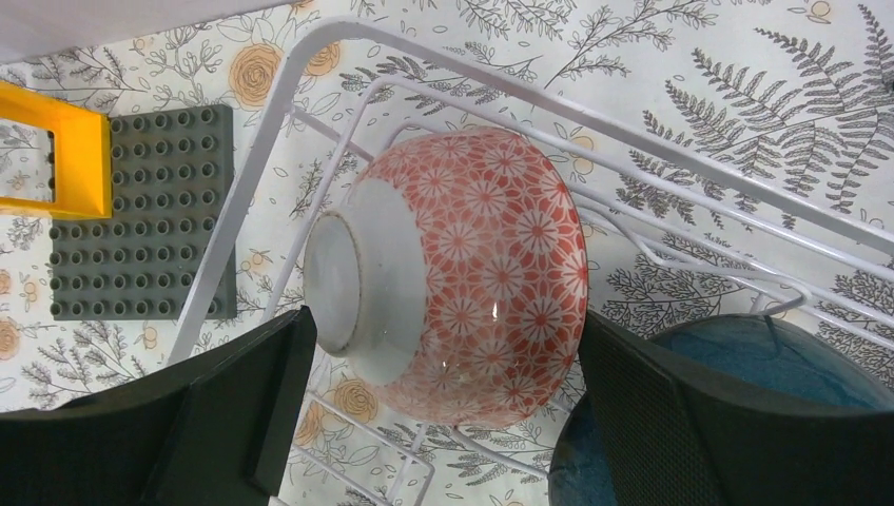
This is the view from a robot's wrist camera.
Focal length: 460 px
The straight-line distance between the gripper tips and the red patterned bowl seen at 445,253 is 39 mm.
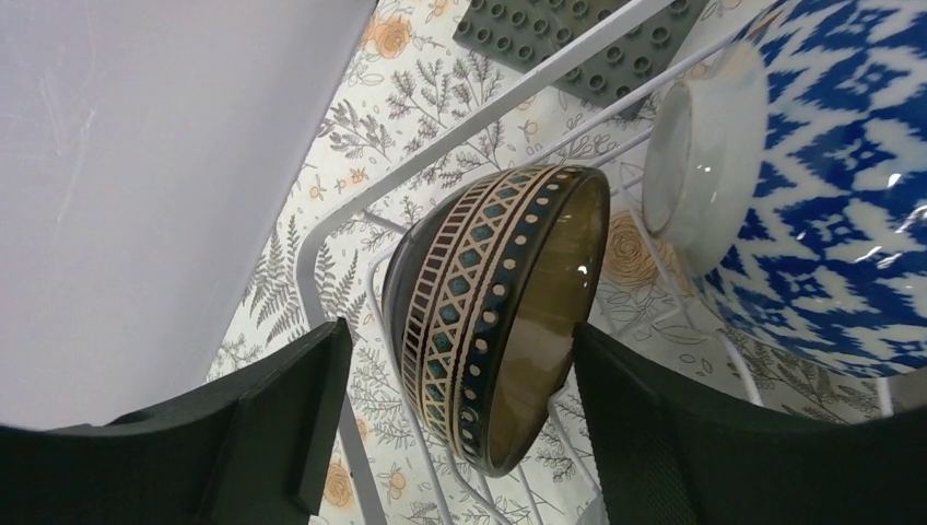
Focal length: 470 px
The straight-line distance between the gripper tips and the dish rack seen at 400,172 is 60 mm.
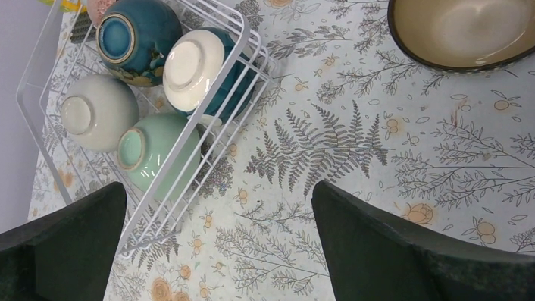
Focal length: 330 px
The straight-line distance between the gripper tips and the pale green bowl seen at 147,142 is 251 mm.
